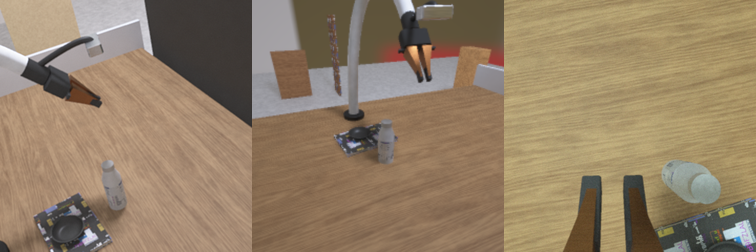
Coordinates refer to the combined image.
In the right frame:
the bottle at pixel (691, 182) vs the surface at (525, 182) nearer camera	The bottle at pixel (691, 182).
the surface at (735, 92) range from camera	15.4 in.
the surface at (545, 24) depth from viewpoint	15.4 in.
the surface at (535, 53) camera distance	15.2 in.
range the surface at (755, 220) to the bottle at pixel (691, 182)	7.3 in.
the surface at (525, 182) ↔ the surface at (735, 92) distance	14.5 in.
